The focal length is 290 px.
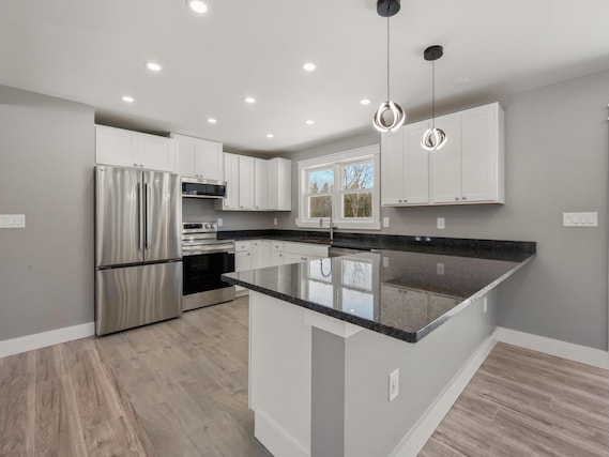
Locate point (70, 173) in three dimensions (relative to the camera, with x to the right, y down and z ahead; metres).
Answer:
(-2.40, -0.56, 3.10)

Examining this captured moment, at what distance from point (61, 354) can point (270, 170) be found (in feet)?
11.9

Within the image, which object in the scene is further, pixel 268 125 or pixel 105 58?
pixel 268 125

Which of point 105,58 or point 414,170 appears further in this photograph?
point 414,170

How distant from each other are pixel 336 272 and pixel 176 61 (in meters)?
2.04

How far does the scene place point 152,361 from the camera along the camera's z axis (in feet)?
8.33

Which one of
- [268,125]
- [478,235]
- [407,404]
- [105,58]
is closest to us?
[407,404]

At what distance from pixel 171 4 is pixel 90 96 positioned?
1824mm

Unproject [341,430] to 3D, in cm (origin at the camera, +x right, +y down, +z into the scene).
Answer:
(14, 75, 108)

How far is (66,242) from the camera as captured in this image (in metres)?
3.09

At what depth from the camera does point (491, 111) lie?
2.57 m

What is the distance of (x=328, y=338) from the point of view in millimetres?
1132

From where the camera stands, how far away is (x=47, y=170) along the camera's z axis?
9.79ft

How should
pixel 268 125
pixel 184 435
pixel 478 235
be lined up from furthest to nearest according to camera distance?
pixel 268 125
pixel 478 235
pixel 184 435

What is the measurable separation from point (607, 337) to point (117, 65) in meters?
4.48

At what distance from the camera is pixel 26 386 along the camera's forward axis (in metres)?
2.22

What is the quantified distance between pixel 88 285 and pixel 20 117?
1.72 meters

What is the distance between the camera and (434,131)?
2137 millimetres

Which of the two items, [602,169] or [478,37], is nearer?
[478,37]

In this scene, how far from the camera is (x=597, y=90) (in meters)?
2.27

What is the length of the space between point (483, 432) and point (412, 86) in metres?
2.65

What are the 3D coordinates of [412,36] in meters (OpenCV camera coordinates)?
(0.72, -1.27, 1.89)

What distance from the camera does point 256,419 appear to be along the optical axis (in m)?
1.60
